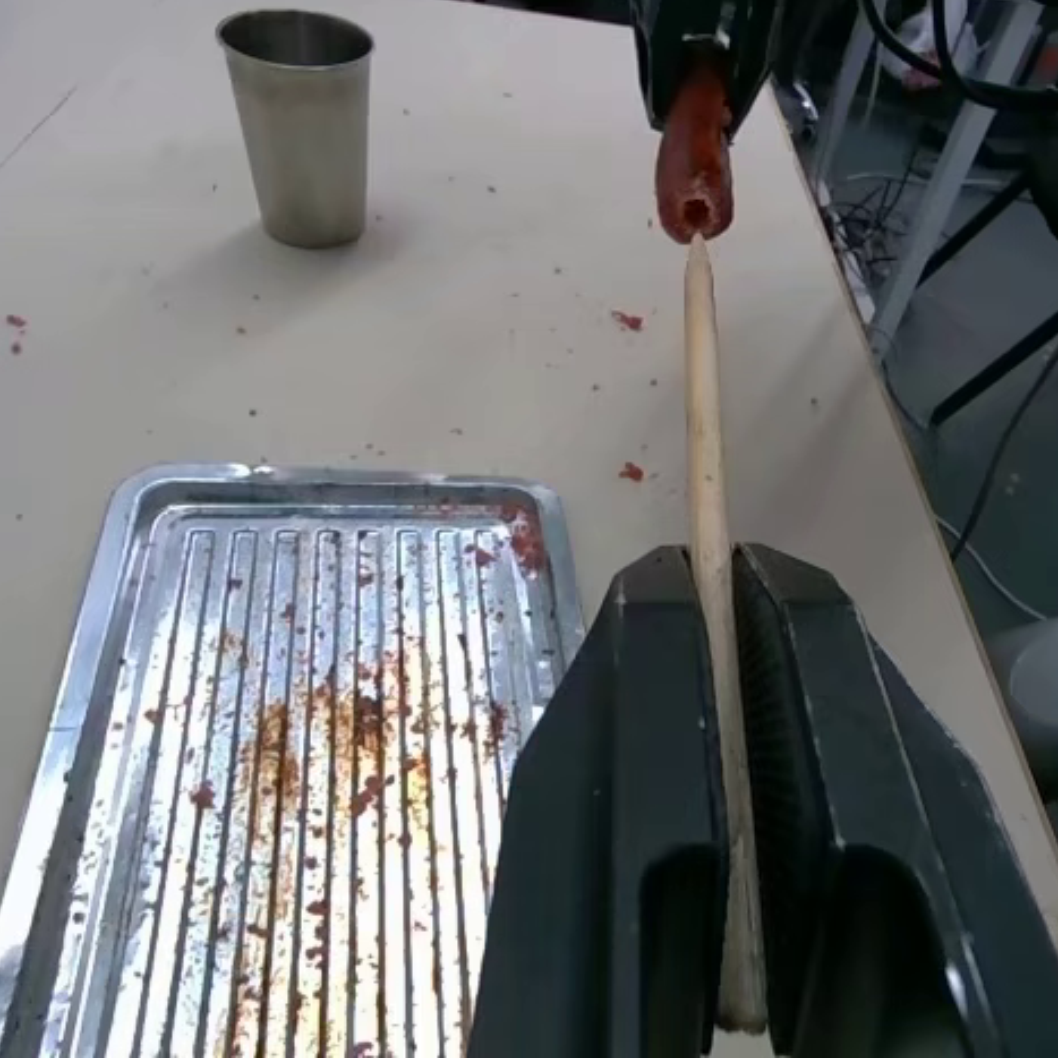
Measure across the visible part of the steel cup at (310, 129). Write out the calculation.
Real size ≈ 5.1 cm
Edge pixels: (241, 129), (368, 129)
Apparent size = 368 - 241 = 127 px
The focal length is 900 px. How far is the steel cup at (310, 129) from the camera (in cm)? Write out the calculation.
Distance from the camera = focal length * real size / apparent size = 900 * 5.1 / 127 = 36.1 cm
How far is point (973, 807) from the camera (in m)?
0.063
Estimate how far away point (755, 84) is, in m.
0.194
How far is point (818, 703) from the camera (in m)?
0.068
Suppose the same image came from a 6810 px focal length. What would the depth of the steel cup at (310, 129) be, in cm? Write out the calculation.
Distance from the camera = focal length * real size / apparent size = 6810 * 5.1 / 127 = 273.5 cm
